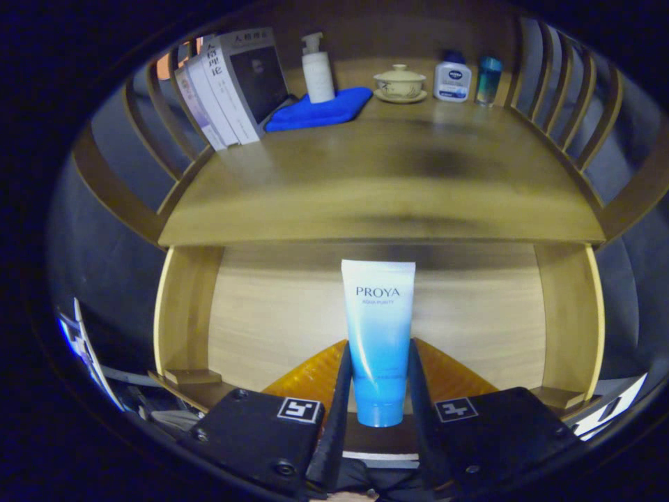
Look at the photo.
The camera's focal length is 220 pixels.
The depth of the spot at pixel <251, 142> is 0.289 m.
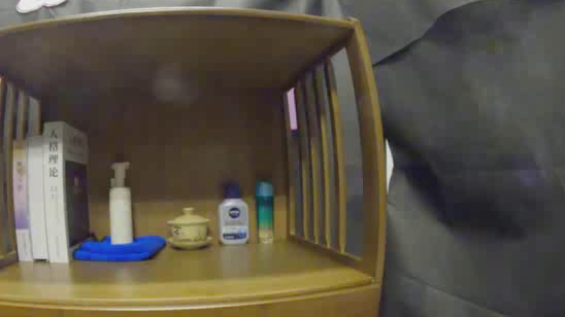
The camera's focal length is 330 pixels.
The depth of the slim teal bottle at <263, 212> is 0.729 m.
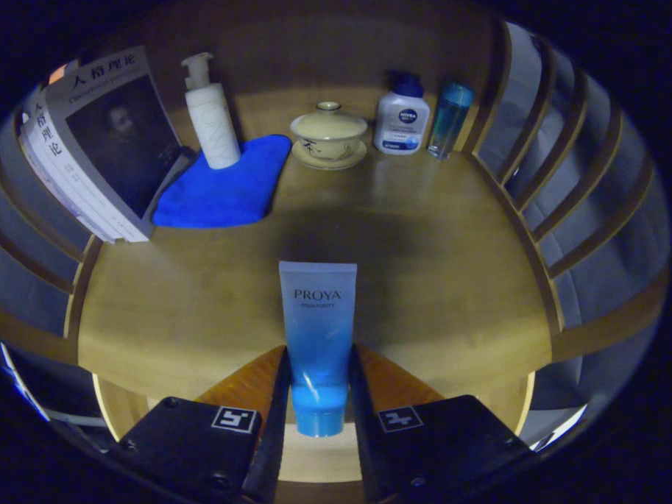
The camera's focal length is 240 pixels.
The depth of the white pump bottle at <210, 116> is 0.185 m.
